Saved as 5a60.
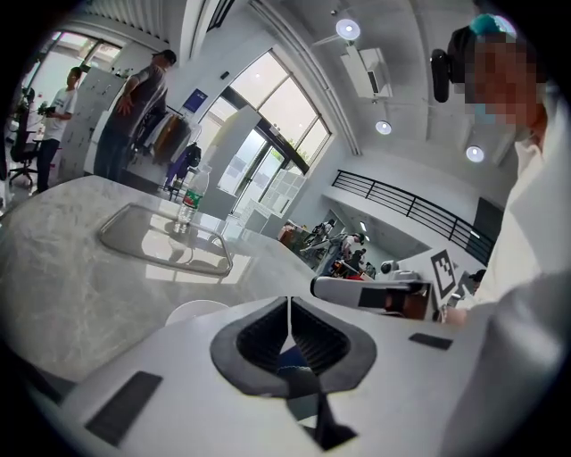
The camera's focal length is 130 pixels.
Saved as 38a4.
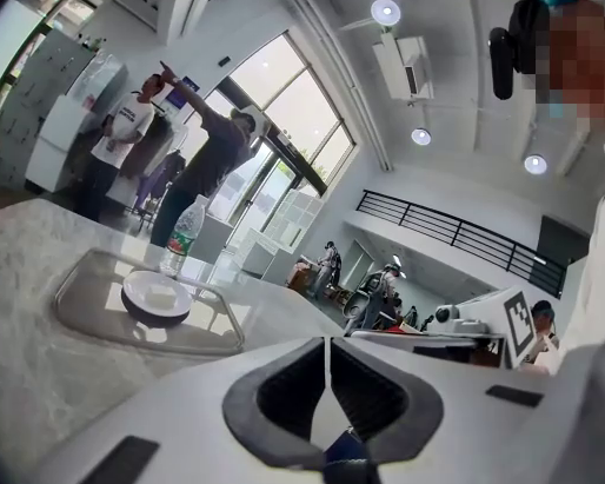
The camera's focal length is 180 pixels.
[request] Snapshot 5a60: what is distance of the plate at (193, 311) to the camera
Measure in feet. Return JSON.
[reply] {"answer_ft": 0.6}
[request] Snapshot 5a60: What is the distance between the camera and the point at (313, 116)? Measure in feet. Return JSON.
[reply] {"answer_ft": 12.3}
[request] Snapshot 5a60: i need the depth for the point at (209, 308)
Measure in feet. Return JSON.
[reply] {"answer_ft": 0.7}
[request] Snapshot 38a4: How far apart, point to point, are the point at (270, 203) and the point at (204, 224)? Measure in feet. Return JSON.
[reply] {"answer_ft": 7.7}
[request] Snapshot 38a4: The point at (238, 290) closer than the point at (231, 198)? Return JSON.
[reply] {"answer": true}
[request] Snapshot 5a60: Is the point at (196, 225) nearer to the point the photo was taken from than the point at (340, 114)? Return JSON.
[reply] {"answer": true}
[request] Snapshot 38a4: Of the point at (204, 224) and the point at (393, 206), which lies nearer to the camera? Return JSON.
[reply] {"answer": "point at (204, 224)"}
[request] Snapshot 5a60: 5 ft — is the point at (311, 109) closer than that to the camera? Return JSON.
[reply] {"answer": false}
